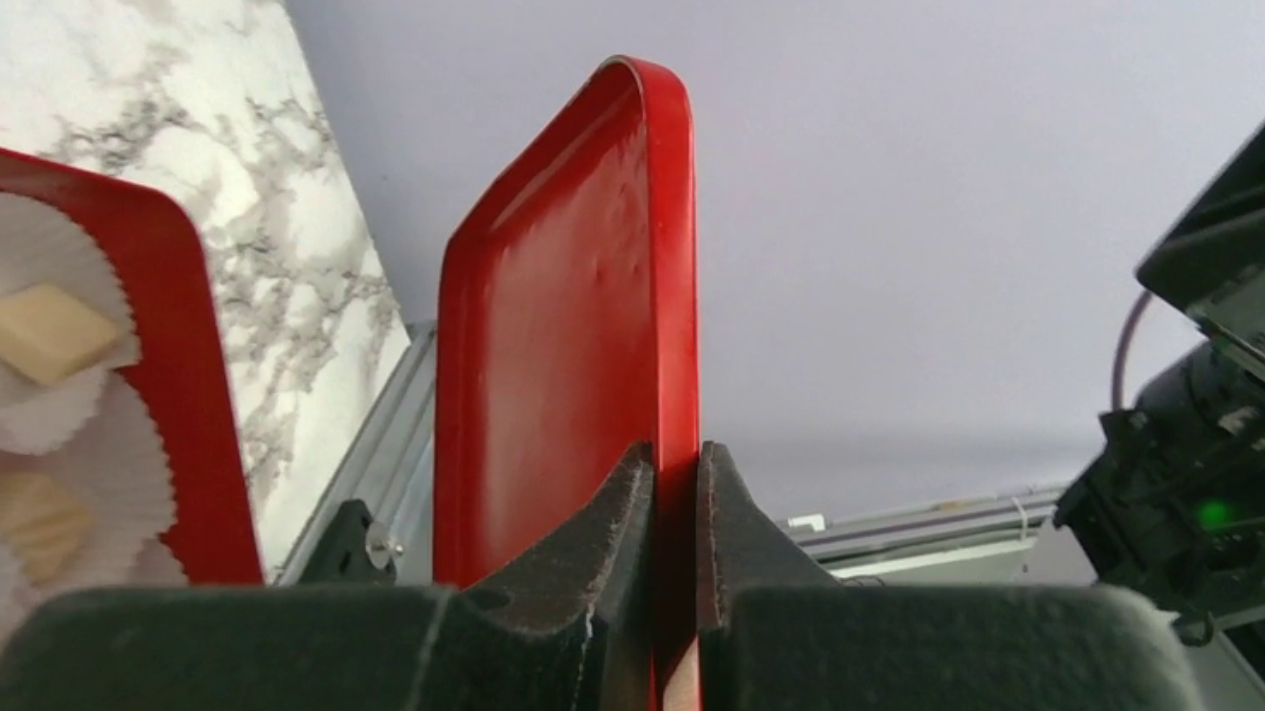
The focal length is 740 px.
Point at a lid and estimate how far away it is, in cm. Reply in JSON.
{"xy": [564, 305], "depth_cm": 19.8}
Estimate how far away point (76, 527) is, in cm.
23.5
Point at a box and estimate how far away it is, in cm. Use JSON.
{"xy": [180, 371], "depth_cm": 25.6}
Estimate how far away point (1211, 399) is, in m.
0.294
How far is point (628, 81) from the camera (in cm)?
16.3
